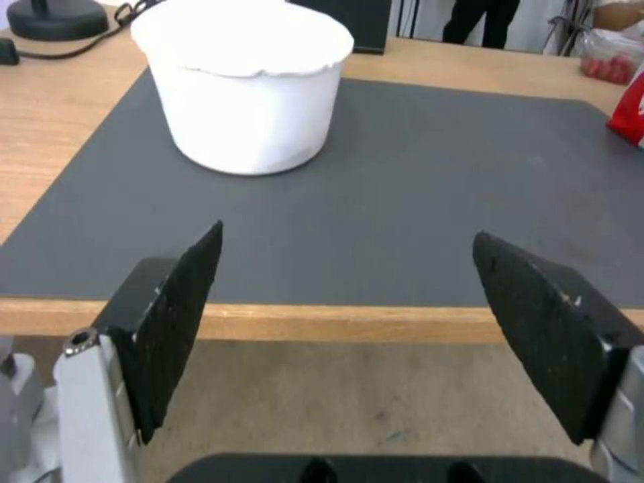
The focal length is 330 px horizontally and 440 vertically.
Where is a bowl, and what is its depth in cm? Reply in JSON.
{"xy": [245, 87], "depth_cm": 28.1}
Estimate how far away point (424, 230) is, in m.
0.315
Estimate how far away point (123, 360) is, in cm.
7.7
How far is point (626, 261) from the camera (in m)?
0.314
